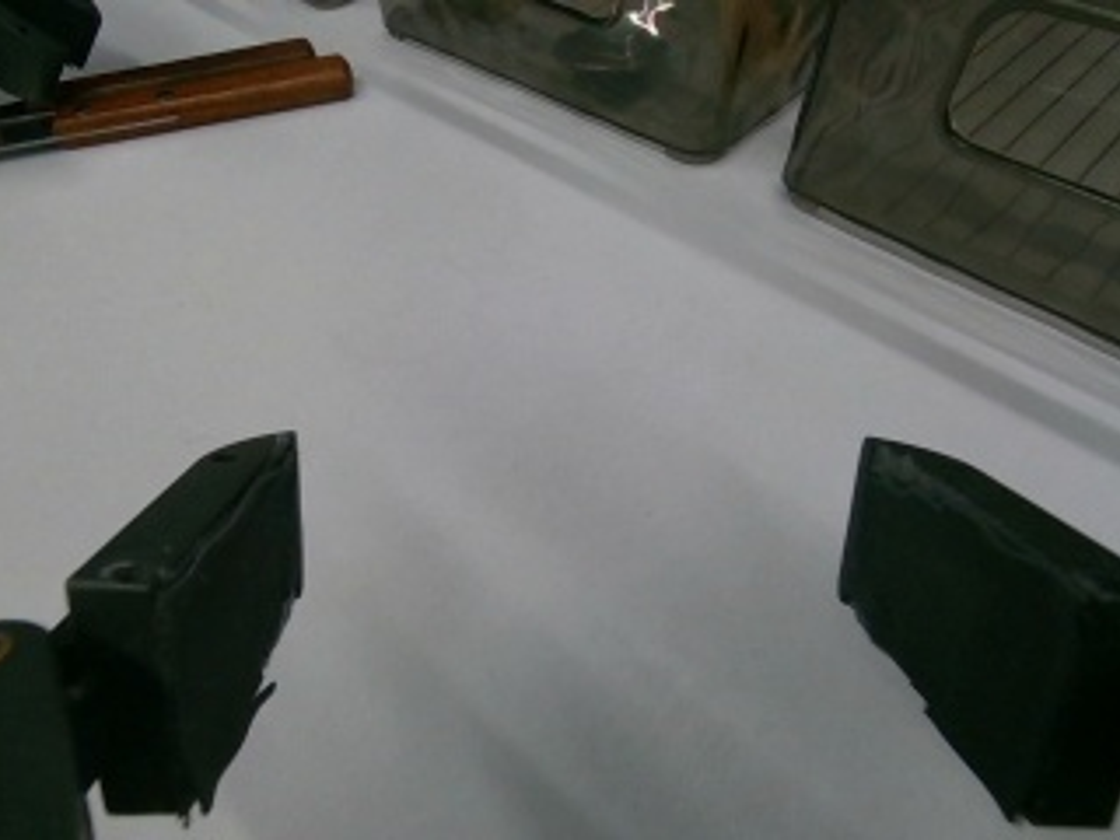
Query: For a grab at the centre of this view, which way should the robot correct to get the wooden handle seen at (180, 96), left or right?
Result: left
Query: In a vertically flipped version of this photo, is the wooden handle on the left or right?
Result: left
